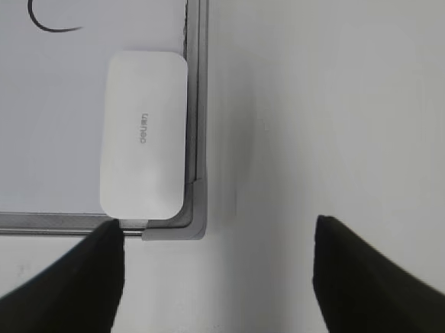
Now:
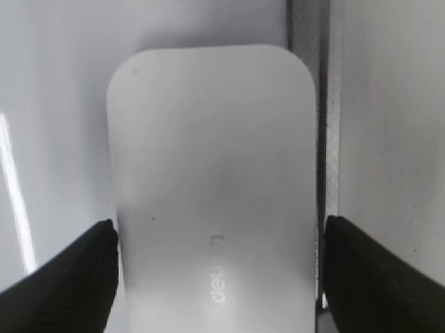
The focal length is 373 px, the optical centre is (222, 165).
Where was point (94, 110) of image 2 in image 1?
[93, 82]
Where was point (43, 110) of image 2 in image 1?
[69, 80]
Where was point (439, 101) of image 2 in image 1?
[253, 92]
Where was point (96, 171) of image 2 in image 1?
[88, 111]
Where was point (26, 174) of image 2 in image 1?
[52, 110]
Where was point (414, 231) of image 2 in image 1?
[247, 153]
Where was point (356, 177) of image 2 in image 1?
[218, 124]
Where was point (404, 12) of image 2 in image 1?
[236, 55]
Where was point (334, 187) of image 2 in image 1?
[206, 127]
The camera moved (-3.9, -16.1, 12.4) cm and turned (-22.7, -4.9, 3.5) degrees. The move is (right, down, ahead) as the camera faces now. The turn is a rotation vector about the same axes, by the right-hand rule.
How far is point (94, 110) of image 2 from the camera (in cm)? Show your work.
Match in image 1: (93, 82)
Lens distortion: small
With the camera's turn undone = (93, 82) rotated by (22.7, 4.9, -3.5) degrees = (97, -84)
Disparity in y = -84 - 110 = -194 px
Pixels from centre = -84 - 165 = -249 px
Depth = (focal length × move down - pixels from centre × move ahead) / disparity = (373 × (-16.1) - (-249) × 12.4) / (-194) = (-6005.3 - (-3087.6)) / (-194) = -2917.7 / (-194) = 15.0 cm
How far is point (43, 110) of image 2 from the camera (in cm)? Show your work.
Match in image 1: (69, 80)
Lens distortion: small
With the camera's turn undone = (69, 80) rotated by (22.7, 4.9, -3.5) degrees = (70, -83)
Disparity in y = -83 - 110 = -193 px
Pixels from centre = -83 - 165 = -248 px
Depth = (focal length × move down - pixels from centre × move ahead) / disparity = (373 × (-16.1) - (-248) × 12.4) / (-193) = (-6005.3 - (-3075.2)) / (-193) = -2930.1 / (-193) = 15.2 cm
